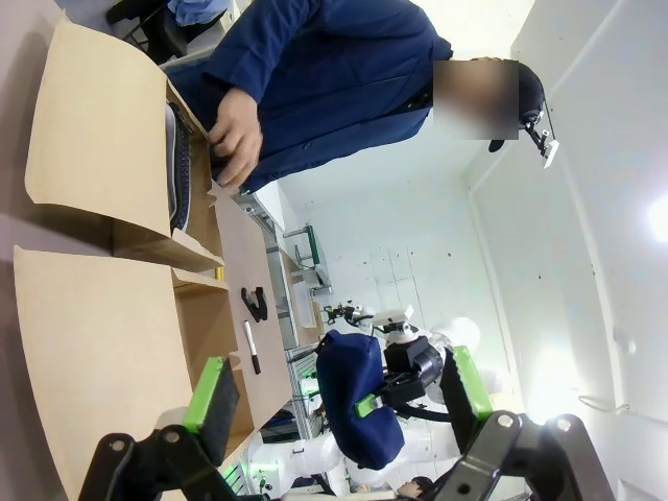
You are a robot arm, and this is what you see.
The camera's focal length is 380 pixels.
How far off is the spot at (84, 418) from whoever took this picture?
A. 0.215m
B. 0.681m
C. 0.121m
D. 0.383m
A
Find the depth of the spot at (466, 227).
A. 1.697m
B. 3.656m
B
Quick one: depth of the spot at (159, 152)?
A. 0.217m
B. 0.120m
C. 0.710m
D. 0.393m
D
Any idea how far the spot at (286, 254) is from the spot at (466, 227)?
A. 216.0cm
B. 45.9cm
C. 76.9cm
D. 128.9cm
A
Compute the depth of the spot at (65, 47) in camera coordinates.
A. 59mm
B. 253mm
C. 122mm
B
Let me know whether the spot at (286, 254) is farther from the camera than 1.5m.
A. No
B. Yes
B
